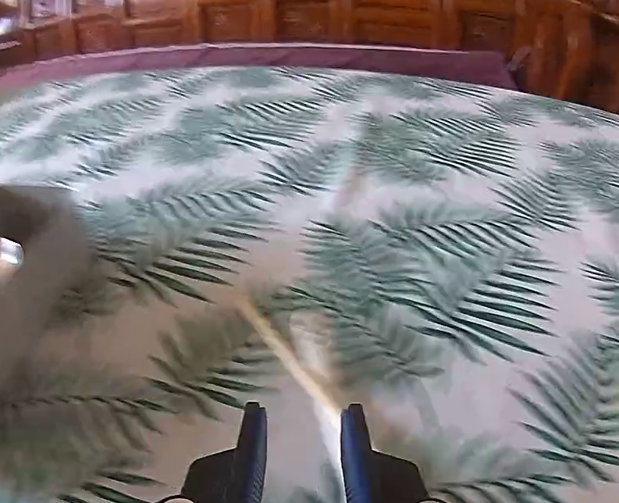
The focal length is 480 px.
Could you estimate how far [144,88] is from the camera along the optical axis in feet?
2.08

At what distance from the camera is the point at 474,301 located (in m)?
0.29

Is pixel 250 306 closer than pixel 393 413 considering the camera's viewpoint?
No

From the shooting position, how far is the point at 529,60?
0.90m

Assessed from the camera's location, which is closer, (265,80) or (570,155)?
(570,155)

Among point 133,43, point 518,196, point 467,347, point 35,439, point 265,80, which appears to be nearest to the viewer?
point 35,439

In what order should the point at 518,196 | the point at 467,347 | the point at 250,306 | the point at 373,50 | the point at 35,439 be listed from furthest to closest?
the point at 373,50 > the point at 518,196 > the point at 250,306 > the point at 467,347 > the point at 35,439

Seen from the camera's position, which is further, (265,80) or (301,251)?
(265,80)

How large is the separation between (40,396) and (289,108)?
0.41 meters

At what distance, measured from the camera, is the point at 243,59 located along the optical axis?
1094mm

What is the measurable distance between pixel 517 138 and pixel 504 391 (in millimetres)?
335

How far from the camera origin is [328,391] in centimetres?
23.8

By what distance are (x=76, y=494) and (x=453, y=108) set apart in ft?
1.73

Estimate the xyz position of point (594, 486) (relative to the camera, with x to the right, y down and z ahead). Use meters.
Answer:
(0.140, 0.110, 0.183)

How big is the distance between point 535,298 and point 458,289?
5.2 cm

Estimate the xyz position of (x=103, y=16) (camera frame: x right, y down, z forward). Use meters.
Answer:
(-0.653, -0.776, 1.320)

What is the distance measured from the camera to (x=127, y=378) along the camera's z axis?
246 millimetres

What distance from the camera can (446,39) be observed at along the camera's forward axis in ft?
3.70

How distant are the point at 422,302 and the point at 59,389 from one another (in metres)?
0.22

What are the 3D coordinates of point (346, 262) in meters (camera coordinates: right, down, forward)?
(0.025, 0.007, 0.318)

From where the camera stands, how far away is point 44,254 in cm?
26.9

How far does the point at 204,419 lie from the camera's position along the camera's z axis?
0.23 metres

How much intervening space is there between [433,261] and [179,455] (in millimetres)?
203
